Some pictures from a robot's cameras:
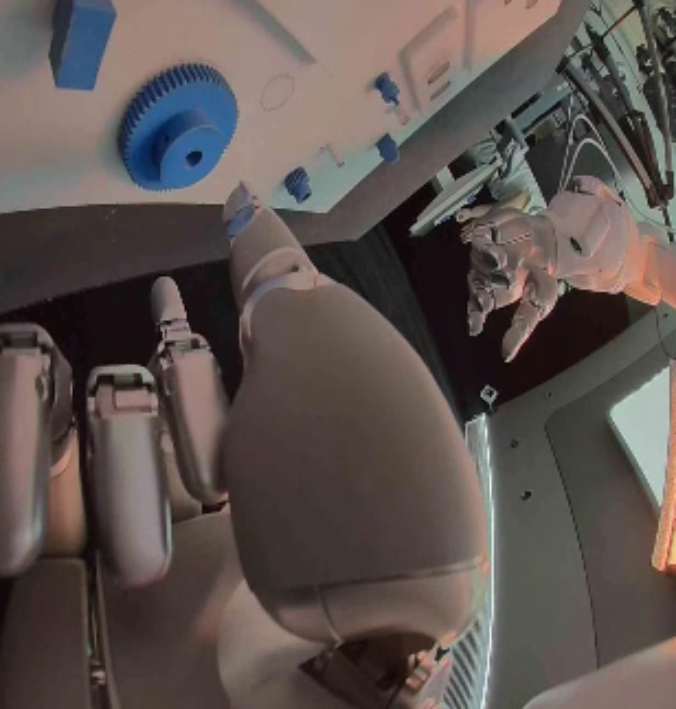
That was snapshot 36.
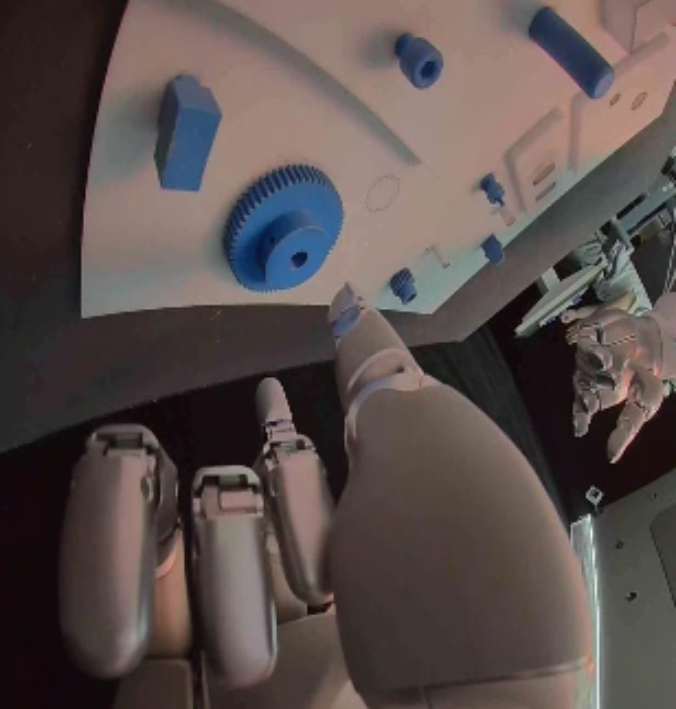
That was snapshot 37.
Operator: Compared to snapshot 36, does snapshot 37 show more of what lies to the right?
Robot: no
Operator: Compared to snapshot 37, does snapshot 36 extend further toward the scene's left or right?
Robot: right
